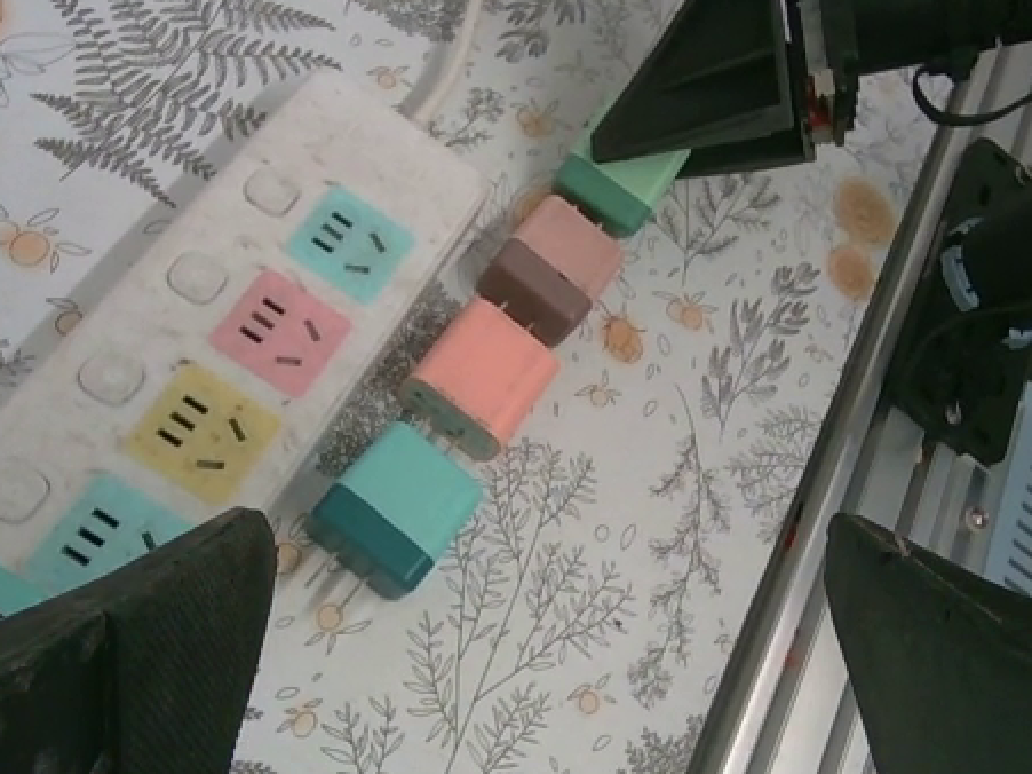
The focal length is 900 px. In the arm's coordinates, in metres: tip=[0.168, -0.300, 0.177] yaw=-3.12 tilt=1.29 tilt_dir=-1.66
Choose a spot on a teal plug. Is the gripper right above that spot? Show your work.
Teal plug: pixel (392, 516)
Spot straight below the gripper: (359, 659)
Offset right in the picture ≈ 0.002 m
Offset up in the picture ≈ 0.041 m
Picture right, in the arm's axes = (cos(yaw), sin(yaw)) = (cos(-3.12), sin(-3.12)) = (-1.000, -0.022)
Picture up, in the arm's axes = (-sin(yaw), cos(yaw)) = (0.022, -1.000)
Move = offset right × picture right + offset up × picture up = 0.002 × (-1.000, -0.022) + 0.041 × (0.022, -1.000) = (-0.001, -0.041) m
New position = tip + move = (0.168, -0.300) + (-0.001, -0.041) = (0.167, -0.341) m
Length of the move = √((-0.001)² + (-0.041)²) = 0.041 m
Lined up (within 0.02 m)? 0.041 ≥ 0.02, so no
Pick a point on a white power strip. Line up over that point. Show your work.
White power strip: pixel (197, 385)
Spot straight below the gripper: (359, 659)
Offset right in the picture ≈ -0.062 m
Offset up in the picture ≈ 0.073 m
Picture right, in the arm's axes = (cos(yaw), sin(yaw)) = (cos(-3.12), sin(-3.12)) = (-1.000, -0.022)
Picture up, in the arm's axes = (-sin(yaw), cos(yaw)) = (0.022, -1.000)
Move = offset right × picture right + offset up × picture up = -0.062 × (-1.000, -0.022) + 0.073 × (0.022, -1.000) = (0.064, -0.072) m
New position = tip + move = (0.168, -0.300) + (0.064, -0.072) = (0.232, -0.372) m
Length of the move = √(0.064² + (-0.072)²) = 0.096 m
Lined up to begin with (within 0.02 m)? 0.096 ≥ 0.02, so no
